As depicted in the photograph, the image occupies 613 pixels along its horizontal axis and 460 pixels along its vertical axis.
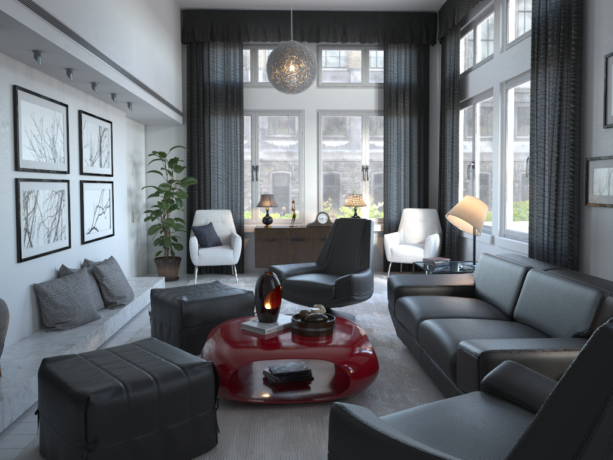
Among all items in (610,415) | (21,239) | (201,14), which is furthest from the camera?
(201,14)

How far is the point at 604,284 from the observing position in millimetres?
2585

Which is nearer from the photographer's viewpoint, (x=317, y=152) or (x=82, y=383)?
(x=82, y=383)

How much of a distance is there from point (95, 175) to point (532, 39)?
3787mm

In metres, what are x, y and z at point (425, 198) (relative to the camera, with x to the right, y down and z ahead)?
(1.53, -0.13, 6.81)

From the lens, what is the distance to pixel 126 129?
233 inches

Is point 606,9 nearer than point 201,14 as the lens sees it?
Yes

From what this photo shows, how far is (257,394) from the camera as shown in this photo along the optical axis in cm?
276

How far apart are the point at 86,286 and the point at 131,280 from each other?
1684 millimetres

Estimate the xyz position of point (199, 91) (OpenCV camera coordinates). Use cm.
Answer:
(-133, -146, 659)

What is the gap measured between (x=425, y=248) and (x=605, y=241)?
2684 millimetres

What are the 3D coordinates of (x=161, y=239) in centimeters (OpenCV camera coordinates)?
(-170, 36, 621)

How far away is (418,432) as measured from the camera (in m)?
1.58

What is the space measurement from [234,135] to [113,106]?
1779 millimetres

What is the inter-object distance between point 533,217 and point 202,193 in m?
3.95

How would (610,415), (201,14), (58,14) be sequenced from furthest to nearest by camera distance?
(201,14)
(58,14)
(610,415)

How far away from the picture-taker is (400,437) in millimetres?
1414

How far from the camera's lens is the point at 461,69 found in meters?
6.35

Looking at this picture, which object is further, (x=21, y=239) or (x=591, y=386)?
(x=21, y=239)

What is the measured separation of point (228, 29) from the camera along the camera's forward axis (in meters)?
6.53

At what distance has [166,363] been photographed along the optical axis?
217 cm

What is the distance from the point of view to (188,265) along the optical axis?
264 inches

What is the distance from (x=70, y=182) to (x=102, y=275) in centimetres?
76
